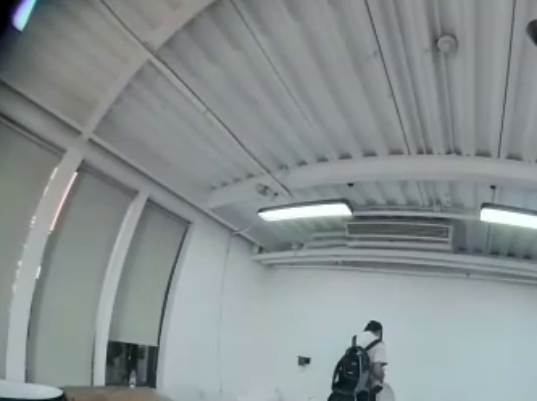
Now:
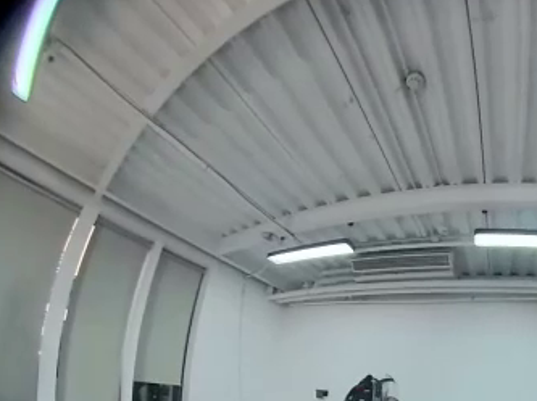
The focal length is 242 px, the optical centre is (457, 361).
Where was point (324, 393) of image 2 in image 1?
[307, 360]
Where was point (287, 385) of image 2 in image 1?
[268, 351]
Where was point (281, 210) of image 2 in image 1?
[278, 163]
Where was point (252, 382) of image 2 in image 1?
[231, 346]
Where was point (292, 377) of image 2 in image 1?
[274, 342]
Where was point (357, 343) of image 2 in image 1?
[344, 311]
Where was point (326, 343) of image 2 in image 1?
[312, 309]
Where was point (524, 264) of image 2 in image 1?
[523, 246]
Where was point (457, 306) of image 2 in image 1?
[450, 281]
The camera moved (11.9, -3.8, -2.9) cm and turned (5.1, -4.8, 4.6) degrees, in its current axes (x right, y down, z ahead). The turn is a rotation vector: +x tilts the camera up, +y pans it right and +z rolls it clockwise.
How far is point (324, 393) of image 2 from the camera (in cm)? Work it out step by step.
Same point in image 1: (307, 360)
Lens distortion: too large to triangulate
Depth ≈ 353.3 cm
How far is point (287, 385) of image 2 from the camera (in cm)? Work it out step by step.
Same point in image 1: (268, 351)
Lens distortion: too large to triangulate
Depth ≈ 364.8 cm
